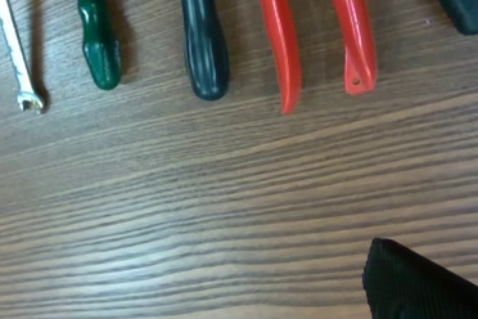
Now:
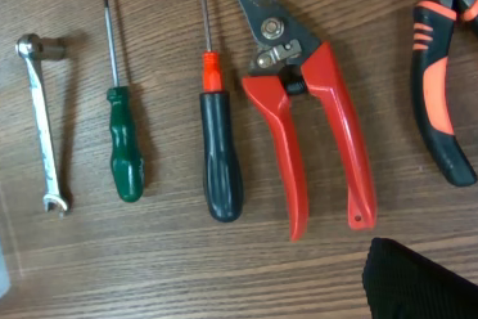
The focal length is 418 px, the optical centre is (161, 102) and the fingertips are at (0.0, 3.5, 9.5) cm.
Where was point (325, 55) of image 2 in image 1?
out of view
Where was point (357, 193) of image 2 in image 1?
[356, 53]
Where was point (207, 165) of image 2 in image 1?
[187, 39]
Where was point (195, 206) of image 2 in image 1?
[179, 88]
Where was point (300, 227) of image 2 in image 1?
[291, 98]
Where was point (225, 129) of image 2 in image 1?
out of view
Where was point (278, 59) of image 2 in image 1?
out of view
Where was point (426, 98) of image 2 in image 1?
out of view
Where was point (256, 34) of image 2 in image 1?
out of view
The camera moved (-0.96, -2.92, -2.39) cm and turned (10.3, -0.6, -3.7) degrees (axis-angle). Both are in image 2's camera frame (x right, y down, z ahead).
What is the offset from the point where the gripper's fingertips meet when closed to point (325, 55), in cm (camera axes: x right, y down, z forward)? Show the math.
Match in image 1: out of view, so can't triangulate
Depth by eye ≈ 21.6 cm
Right of the camera = (x - centre x) · depth / focal length = (325 - 161) · 21.6 / 418 = 8.5 cm
Down from the camera = (y - centre y) · depth / focal length = (55 - 102) · 21.6 / 418 = -2.4 cm
Offset = (right, down, depth) - fingertips = (8.5, -2.4, 21.6) - (0.0, 3.5, 9.5) = (8.5, -5.9, 12.1) cm
Between the fingers? no
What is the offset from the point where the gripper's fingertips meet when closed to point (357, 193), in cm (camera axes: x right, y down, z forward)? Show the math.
Match in image 1: (356, 53)
Lens distortion: small
With the camera's turn undone = (356, 53) rotated by (-10.3, 0.6, 3.7) degrees = (361, 141)
Parallax in y = 141 - 193 = -52 px
Pixels from centre = 141 - 102 = 39 px
Depth = (focal length · move down - pixels from centre · move ahead) / parallax = (418 · (-2.92) - 39 · (-2.39)) / (-52) = (-1220.56 - (-93.21)) / (-52) = -1127.35 / (-52) = 21.7 cm
Right of the camera = (x - centre x) · depth / focal length = (357 - 161) · 21.7 / 418 = 10.2 cm
Down from the camera = (y - centre y) · depth / focal length = (193 - 102) · 21.7 / 418 = 4.7 cm
Offset = (right, down, depth) - fingertips = (10.2, 4.7, 21.7) - (0.0, 3.5, 9.5) = (10.2, 1.2, 12.2) cm
Between the fingers? no
